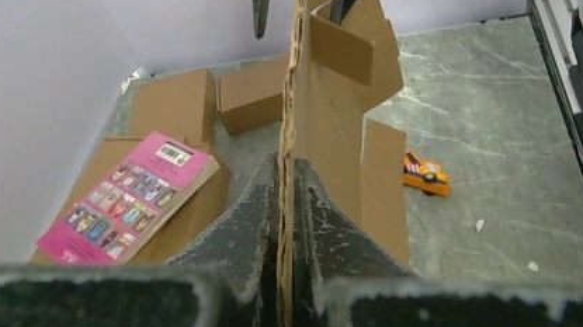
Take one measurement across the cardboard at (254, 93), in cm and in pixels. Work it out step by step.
Real size ≈ 10.0 cm
Endpoints: (246, 66), (264, 126)
Size in pixels = √((264 - 246)² + (126 - 66)²) = 63 px
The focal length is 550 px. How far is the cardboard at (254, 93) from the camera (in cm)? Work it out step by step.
Depth = focal length × real size / size in pixels = 550 × 10.0 / 63 = 87.3 cm
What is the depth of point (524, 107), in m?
0.72
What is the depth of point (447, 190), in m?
0.65
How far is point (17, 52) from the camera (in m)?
0.79
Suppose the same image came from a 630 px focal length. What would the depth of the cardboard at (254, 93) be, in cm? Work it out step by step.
Depth = focal length × real size / size in pixels = 630 × 10.0 / 63 = 100.0 cm
